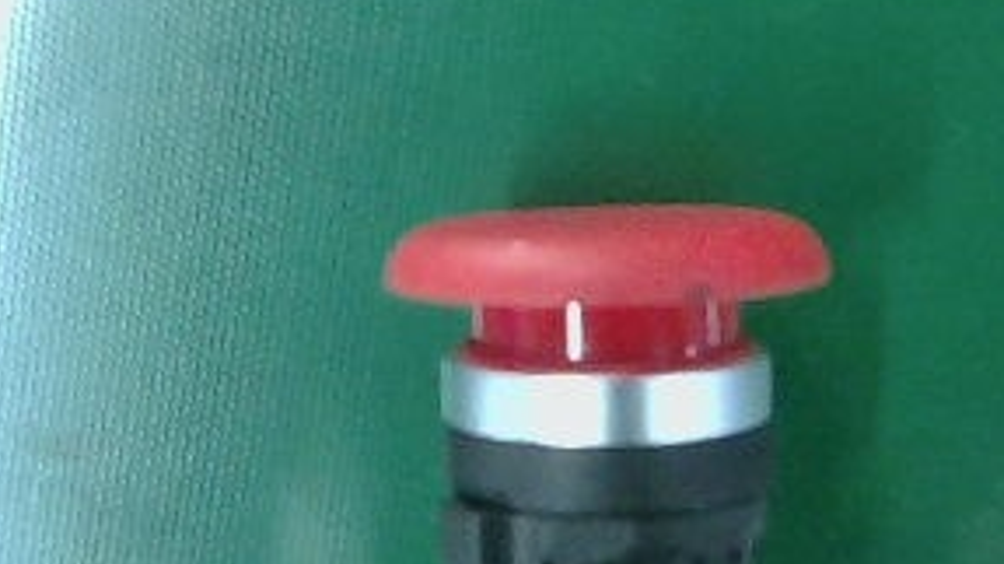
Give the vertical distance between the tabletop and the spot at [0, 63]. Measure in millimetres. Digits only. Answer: 0
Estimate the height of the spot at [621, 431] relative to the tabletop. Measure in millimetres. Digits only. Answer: 25
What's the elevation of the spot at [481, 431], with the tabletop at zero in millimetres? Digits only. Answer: 21
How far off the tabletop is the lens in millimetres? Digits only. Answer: 165
